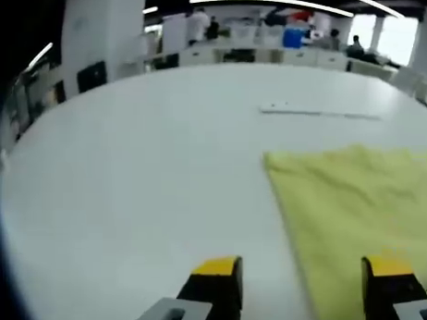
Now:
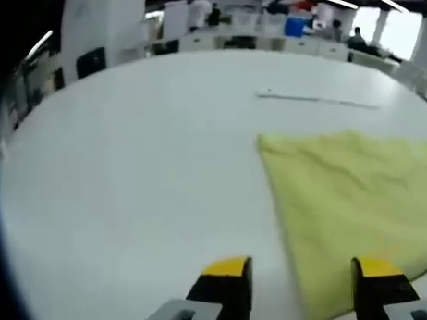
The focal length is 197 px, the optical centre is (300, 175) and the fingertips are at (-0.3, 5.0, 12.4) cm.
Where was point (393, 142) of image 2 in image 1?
[396, 153]
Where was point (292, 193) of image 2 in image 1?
[299, 211]
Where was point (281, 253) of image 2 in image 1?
[293, 273]
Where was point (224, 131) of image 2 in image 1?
[228, 150]
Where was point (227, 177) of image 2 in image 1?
[235, 197]
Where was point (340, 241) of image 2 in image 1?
[350, 259]
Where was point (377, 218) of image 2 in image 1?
[386, 234]
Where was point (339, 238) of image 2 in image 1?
[349, 255]
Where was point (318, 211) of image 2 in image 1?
[326, 228]
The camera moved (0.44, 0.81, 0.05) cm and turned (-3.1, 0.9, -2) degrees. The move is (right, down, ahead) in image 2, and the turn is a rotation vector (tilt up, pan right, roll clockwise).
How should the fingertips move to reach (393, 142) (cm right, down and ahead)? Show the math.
Match in image 1: (396, 153)
Lens distortion: too large to triangulate
Estimated depth ≈ 30.8 cm
Right of the camera ≈ 15.9 cm
Down from the camera ≈ -5.6 cm
Offset = (right, down, depth) - fingertips = (15.9, -5.6, 30.8) - (-0.3, 5.0, 12.4) = (16.2, -10.6, 18.4) cm
If I closed now, would that point be between the fingertips? no
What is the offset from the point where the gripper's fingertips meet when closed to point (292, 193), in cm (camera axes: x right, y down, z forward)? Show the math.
Match in image 1: (299, 211)
Lens distortion: small
With the camera's turn undone = (299, 211) rotated by (3.1, -0.9, 2) degrees = (295, 200)
Disparity in y = 200 - 193 = 7 px, too small to triangulate
Estimated depth ≈ 18.7 cm
Right of the camera = (x - centre x) * depth / focal length = (292 - 300) * 18.7 / 197 = -0.8 cm
Down from the camera = (y - centre y) * depth / focal length = (193 - 175) * 18.7 / 197 = 1.7 cm
Offset = (right, down, depth) - fingertips = (-0.8, 1.7, 18.7) - (-0.3, 5.0, 12.4) = (-0.5, -3.3, 6.3) cm
If I closed now, would that point be between the fingertips? no
